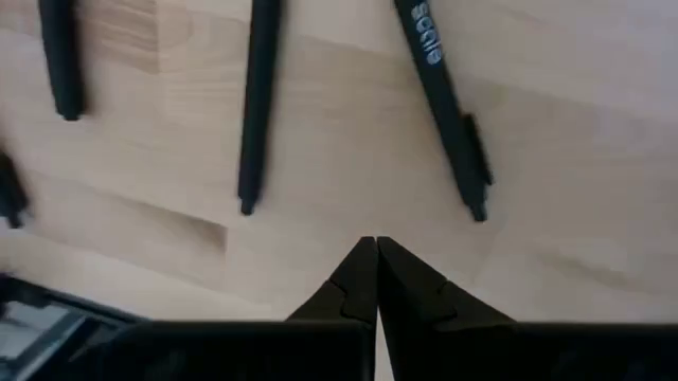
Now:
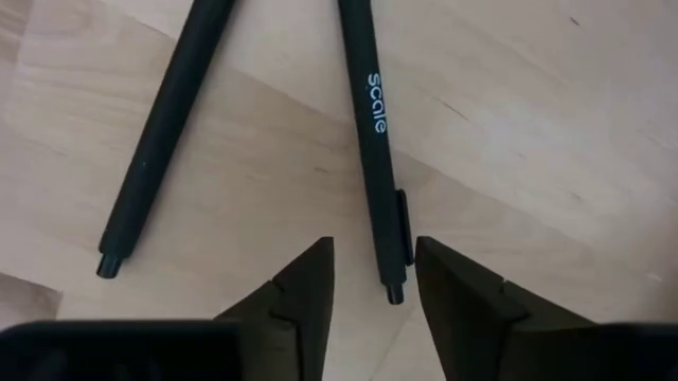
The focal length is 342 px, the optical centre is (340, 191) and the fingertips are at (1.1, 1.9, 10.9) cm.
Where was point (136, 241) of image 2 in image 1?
[259, 188]
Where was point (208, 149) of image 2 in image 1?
[297, 107]
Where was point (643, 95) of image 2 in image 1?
out of view
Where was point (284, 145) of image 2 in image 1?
[357, 92]
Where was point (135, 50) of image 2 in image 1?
[225, 39]
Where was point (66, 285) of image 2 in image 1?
[227, 220]
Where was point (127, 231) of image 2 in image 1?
[252, 180]
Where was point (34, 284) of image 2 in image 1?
[206, 221]
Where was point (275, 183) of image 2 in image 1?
[356, 127]
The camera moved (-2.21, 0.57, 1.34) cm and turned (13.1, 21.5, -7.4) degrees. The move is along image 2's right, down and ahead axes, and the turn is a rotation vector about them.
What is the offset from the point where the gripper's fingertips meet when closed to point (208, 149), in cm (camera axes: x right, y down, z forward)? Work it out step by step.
In image 1: (297, 107)
Lens distortion: small
Without the rotation = (297, 107) rotated by (-13.1, -21.5, 7.4) degrees = (165, 168)
Parallax in x = 165 - 208 = -43 px
Pixels from centre = 165 - 340 = -175 px
Depth = (focal length * move right - pixels from centre * move ahead) / parallax = (342 * (-2.21) - (-175) * 1.34) / (-43) = (-755.82 - (-234.5)) / (-43) = -521.32 / (-43) = 12.1 cm
Right of the camera = (x - centre x) * depth / focal length = (208 - 340) * 12.1 / 342 = -4.7 cm
Down from the camera = (y - centre y) * depth / focal length = (149 - 191) * 12.1 / 342 = -1.5 cm
From the fingertips = (right, down, depth) - fingertips = (-4.7, -1.5, 12.1) - (1.1, 1.9, 10.9) = (-5.8, -3.4, 1.2) cm
Between the fingers? no
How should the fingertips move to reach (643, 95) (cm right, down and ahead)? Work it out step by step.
In image 1: out of view, so can't triangulate
Estimated depth: about 13.4 cm
Right of the camera: about 12.1 cm
Down from the camera: about -3.8 cm
From the fingertips = (right, down, depth) - fingertips = (12.1, -3.8, 13.4) - (1.1, 1.9, 10.9) = (11.0, -5.7, 2.5) cm
Between the fingers? no
